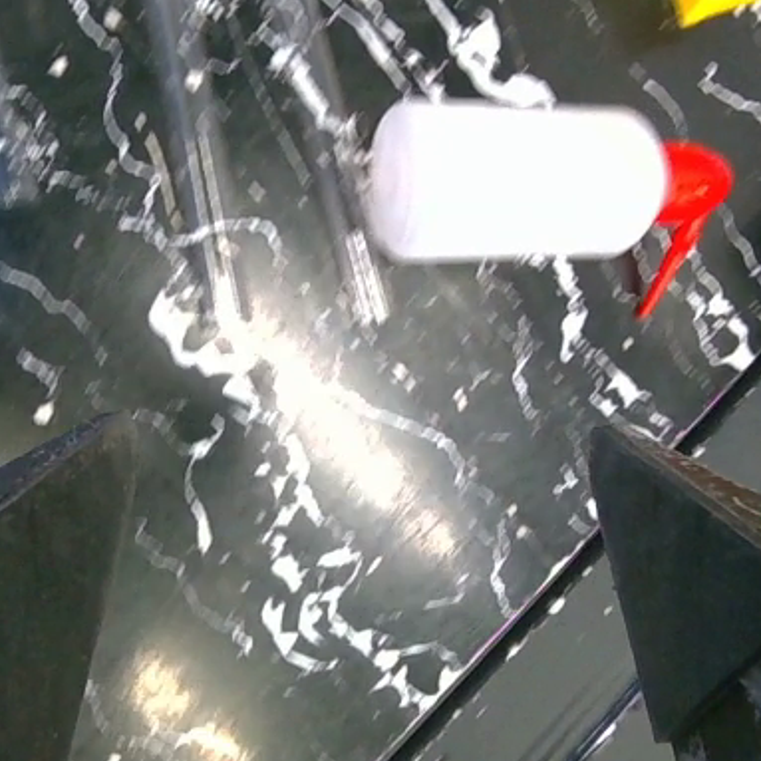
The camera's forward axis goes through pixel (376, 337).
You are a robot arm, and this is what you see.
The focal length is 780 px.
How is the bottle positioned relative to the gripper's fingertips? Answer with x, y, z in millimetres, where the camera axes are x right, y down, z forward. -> (37, -75, 127)
